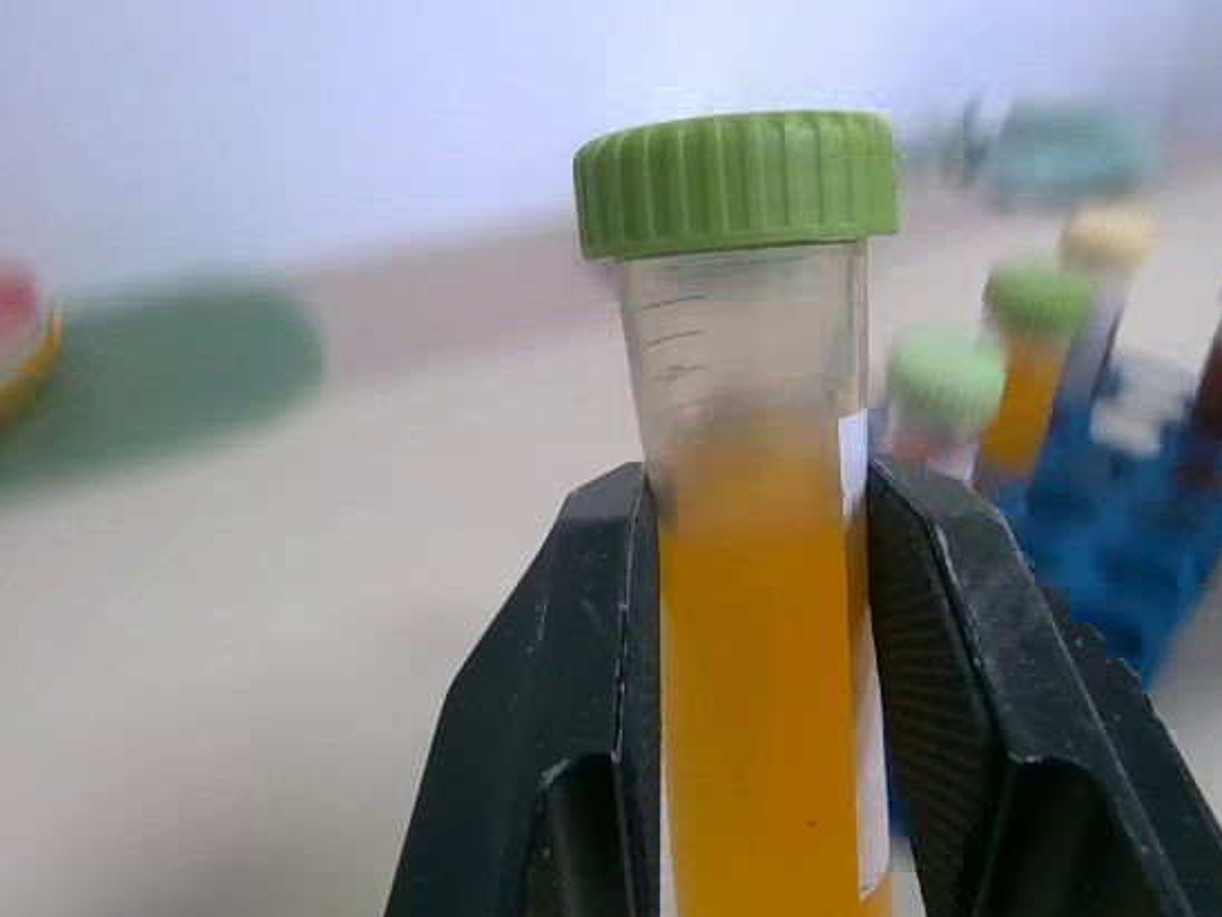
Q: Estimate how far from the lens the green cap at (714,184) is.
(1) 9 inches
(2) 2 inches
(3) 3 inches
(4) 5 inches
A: 3
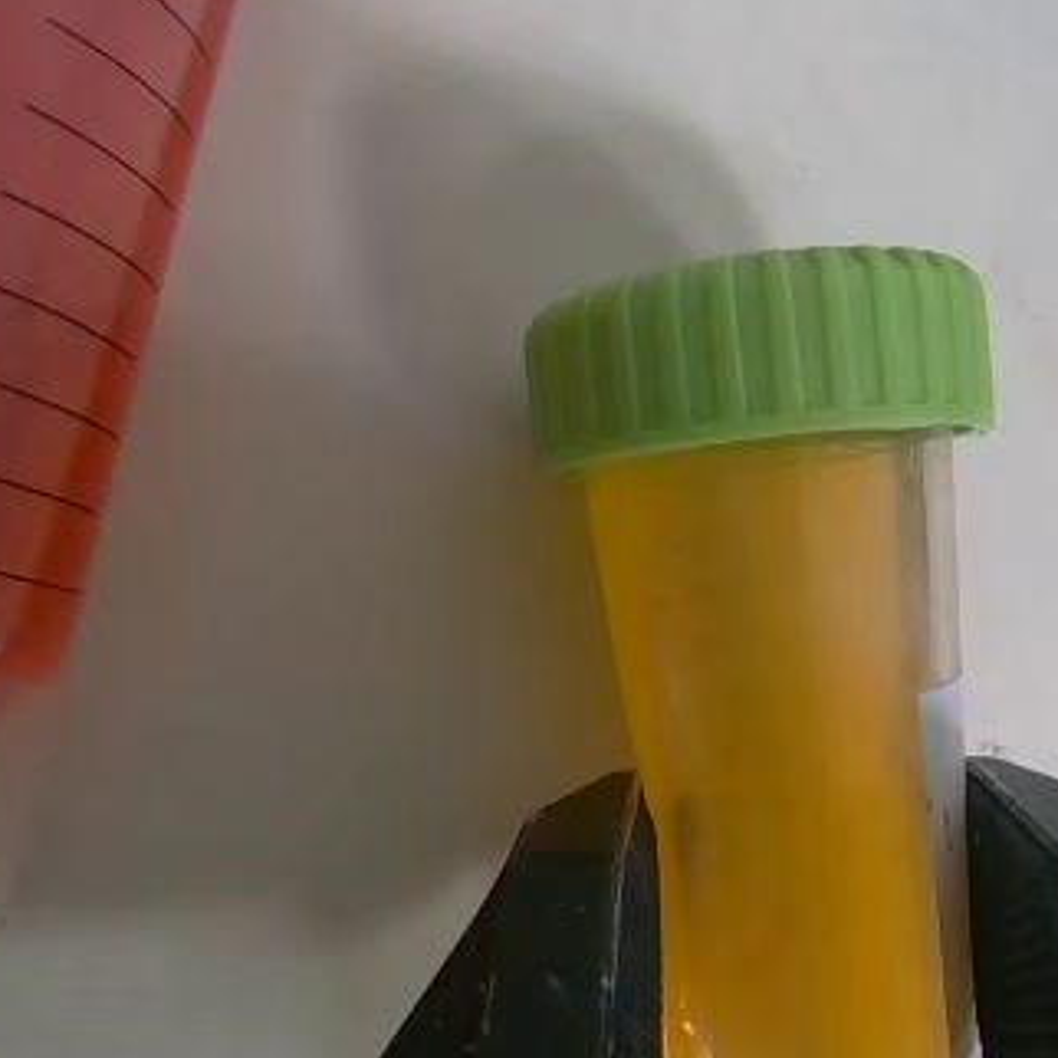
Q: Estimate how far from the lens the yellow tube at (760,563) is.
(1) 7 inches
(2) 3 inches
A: 2
